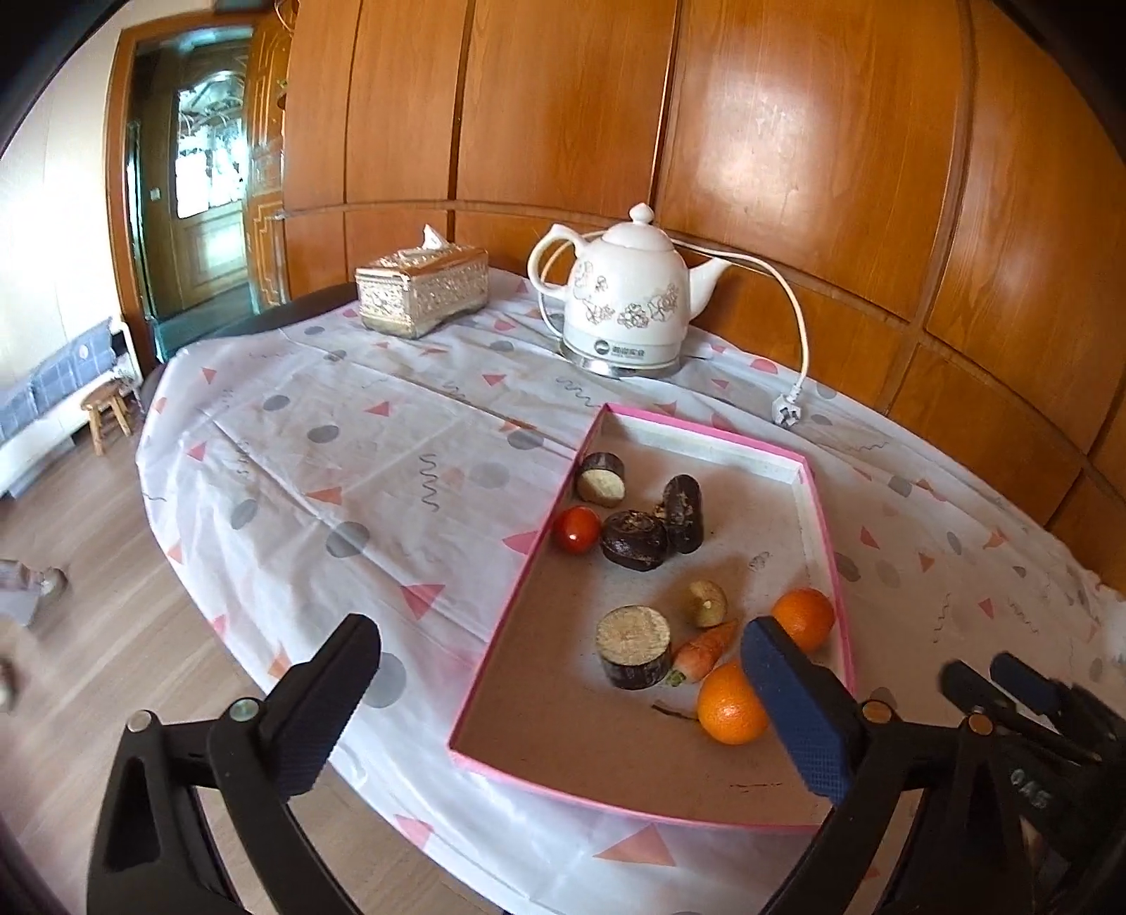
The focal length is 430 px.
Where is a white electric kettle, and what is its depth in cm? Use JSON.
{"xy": [631, 297], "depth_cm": 41.9}
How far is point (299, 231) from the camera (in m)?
0.909
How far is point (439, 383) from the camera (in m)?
0.429
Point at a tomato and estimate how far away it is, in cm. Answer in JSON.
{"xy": [576, 528], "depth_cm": 25.3}
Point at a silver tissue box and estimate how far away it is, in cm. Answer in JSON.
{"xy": [412, 291], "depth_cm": 48.2}
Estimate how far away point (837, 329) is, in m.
0.445
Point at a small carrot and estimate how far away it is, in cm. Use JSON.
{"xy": [697, 656], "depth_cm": 19.6}
